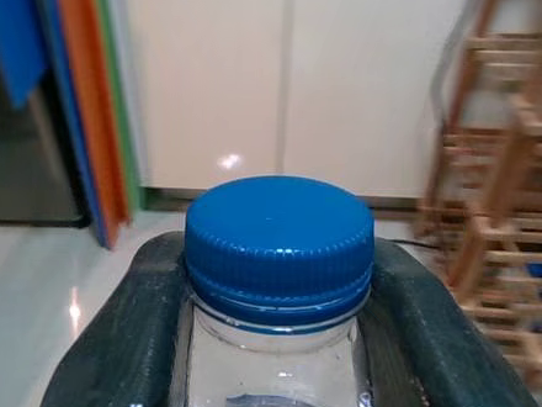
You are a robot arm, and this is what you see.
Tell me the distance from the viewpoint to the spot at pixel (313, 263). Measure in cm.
Looking through the camera, the spot at pixel (313, 263) is about 6.5 cm away.

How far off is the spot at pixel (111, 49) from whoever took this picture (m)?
The spot at pixel (111, 49) lies at roughly 0.875 m from the camera.

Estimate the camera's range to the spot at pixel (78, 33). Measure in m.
The spot at pixel (78, 33) has a depth from the camera of 0.807 m.

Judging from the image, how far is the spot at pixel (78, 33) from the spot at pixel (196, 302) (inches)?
Straight-line distance, the spot at pixel (78, 33) to the spot at pixel (196, 302): 33.4 in.

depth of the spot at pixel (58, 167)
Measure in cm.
From the viewpoint of this photo, the spot at pixel (58, 167) is 98.9 cm away.

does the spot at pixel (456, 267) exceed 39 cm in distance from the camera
yes

